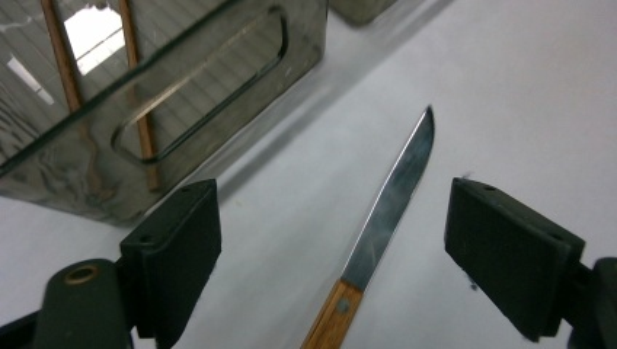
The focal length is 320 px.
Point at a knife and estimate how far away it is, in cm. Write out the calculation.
Pixel: (390, 202)
Edges: (364, 226), (389, 239)
Apparent span = sqrt((389 - 364)^2 + (239 - 226)^2) = 28 px
Actual span: about 1.3 cm
Distance from the camera = focal length * actual span / apparent span = 320 * 1.3 / 28 = 14.9 cm
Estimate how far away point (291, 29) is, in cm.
14.3
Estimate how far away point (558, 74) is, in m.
0.184
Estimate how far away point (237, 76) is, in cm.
18.3
